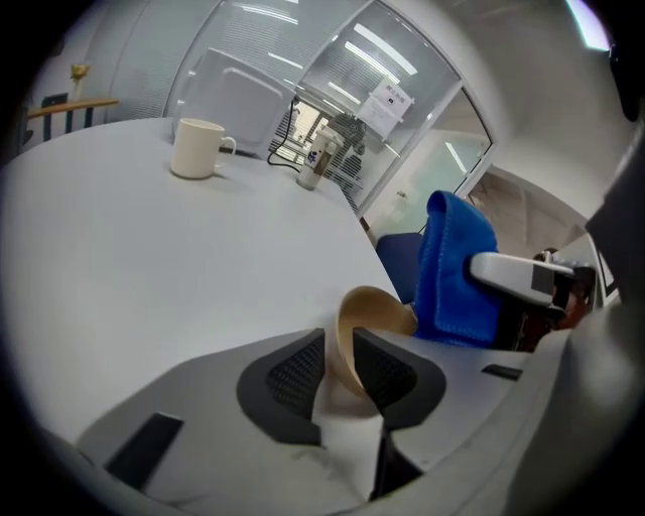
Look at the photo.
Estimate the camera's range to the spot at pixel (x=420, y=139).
1095 mm
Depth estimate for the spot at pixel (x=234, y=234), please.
170 mm
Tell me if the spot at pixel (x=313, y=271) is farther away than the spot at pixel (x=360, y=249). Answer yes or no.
no
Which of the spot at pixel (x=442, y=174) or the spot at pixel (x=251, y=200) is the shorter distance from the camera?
the spot at pixel (x=251, y=200)
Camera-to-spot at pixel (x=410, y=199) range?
1994 mm
